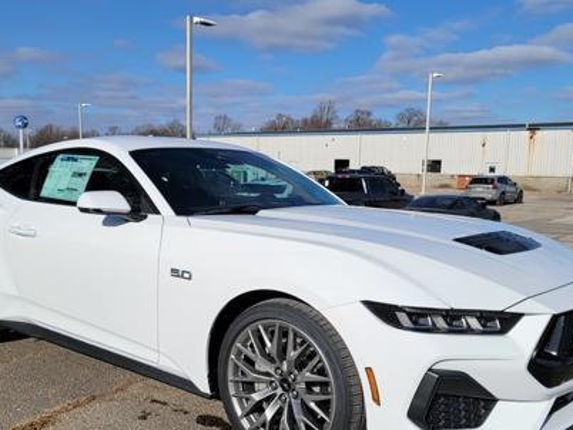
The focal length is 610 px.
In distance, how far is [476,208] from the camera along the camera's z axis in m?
18.9

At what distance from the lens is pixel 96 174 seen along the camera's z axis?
382cm

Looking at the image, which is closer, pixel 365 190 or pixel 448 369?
pixel 448 369

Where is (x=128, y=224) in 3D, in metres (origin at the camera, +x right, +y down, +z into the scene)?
(-0.87, 0.05, 3.35)

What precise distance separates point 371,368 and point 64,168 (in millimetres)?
2588

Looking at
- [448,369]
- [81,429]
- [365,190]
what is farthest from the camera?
[365,190]

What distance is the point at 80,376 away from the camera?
12.9 feet

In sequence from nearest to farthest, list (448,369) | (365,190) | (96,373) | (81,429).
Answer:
(448,369), (81,429), (96,373), (365,190)

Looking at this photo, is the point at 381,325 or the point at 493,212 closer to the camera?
the point at 381,325

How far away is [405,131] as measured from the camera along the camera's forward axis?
5619 centimetres

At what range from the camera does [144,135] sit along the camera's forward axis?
433cm

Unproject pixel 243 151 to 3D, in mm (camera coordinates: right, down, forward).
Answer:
(-314, -452, 4416)

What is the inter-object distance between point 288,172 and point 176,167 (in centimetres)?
99

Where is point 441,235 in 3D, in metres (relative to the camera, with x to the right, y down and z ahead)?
(0.76, 0.10, 3.06)

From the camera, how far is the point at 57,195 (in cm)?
395

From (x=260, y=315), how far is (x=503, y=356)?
3.45ft

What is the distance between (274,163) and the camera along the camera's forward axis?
447 centimetres

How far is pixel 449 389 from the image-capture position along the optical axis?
94.0 inches

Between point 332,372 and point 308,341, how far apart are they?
17 cm

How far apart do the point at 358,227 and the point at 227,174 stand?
1122 mm

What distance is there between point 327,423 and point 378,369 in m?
0.38

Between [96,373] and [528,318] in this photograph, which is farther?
[96,373]

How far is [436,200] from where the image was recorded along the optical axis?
62.2 feet
